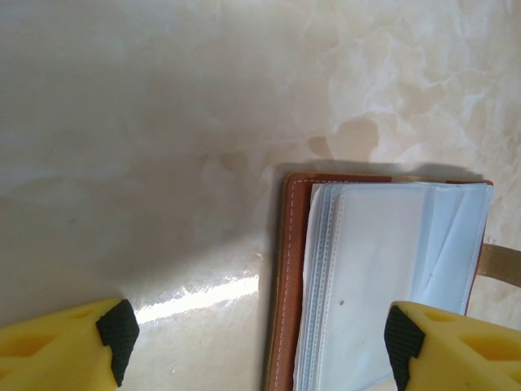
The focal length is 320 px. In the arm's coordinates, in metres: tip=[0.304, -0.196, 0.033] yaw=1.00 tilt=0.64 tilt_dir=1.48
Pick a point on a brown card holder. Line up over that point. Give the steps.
Brown card holder: at (500, 262)
Going straight down, the gripper lands at: (224, 288)
Offset right in the picture ~ 0.178 m
Offset up in the picture ~ -0.021 m (measured in the arm's xy plane; from this camera angle, the point appears above the landing spot)
Picture right, in the arm's axes = (cos(yaw), sin(yaw)) = (cos(1.00), sin(1.00)) = (0.540, 0.841)
Picture up, in the arm's axes = (-sin(yaw), cos(yaw)) = (-0.841, 0.540)
Move = offset right * picture right + offset up * picture up = 0.178 * (0.540, 0.841) + (-0.021) * (-0.841, 0.540) = (0.114, 0.138) m
Goal = tip + move = (0.304, -0.196) + (0.114, 0.138) = (0.418, -0.058) m
Distance to move = sqrt(0.114**2 + 0.138**2) = 0.179 m
Already lined up (within 0.02 m)? 0.179 >= 0.02, so no
